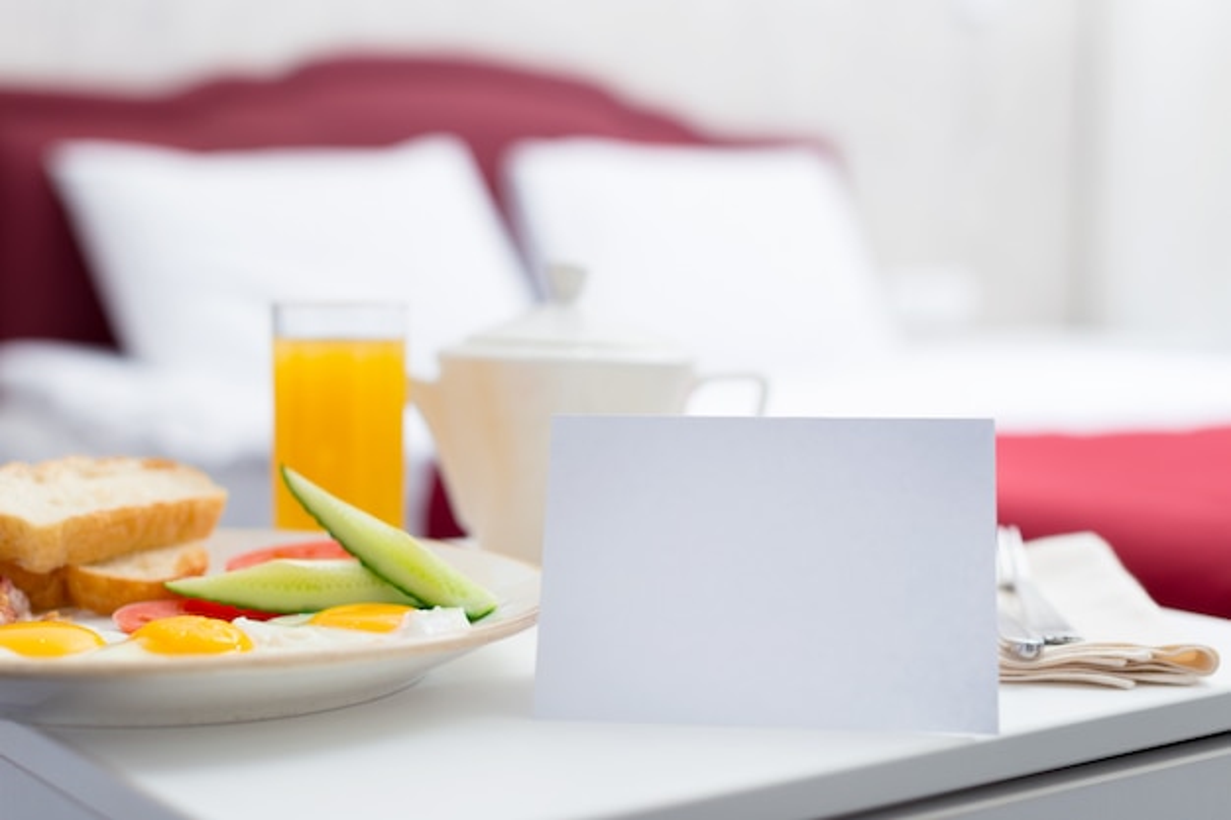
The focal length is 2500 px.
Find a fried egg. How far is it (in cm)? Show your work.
Location: (354, 626)
Endpoints: (238, 626), (467, 620)
Apparent size = √((467 - 238)² + (626 - 620)²) = 229 px
True size ≈ 8.8 cm
Depth = focal length × true size / apparent size = 2500 × 8.8 / 229 = 96.1 cm
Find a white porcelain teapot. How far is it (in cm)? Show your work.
Location: (524, 404)
Endpoints: (445, 478), (645, 337)
Apparent size = √((645 - 445)² + (478 - 337)²) = 245 px
True size ≈ 11.6 cm
Depth = focal length × true size / apparent size = 2500 × 11.6 / 245 = 118.4 cm
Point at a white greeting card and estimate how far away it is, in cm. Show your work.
Location: (771, 573)
Endpoints: (543, 569), (992, 577)
Apparent size = √((992 - 543)² + (577 - 569)²) = 449 px
True size ≈ 17.0 cm
Depth = focal length × true size / apparent size = 2500 × 17.0 / 449 = 94.7 cm
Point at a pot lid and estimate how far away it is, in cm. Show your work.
Location: (569, 329)
Endpoints: (455, 349), (683, 349)
Apparent size = 683 - 455 = 228 px
True size ≈ 10.8 cm
Depth = focal length × true size / apparent size = 2500 × 10.8 / 228 = 118.4 cm
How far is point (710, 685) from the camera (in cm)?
94.3
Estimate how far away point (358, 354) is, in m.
1.256
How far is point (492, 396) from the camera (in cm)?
118.1
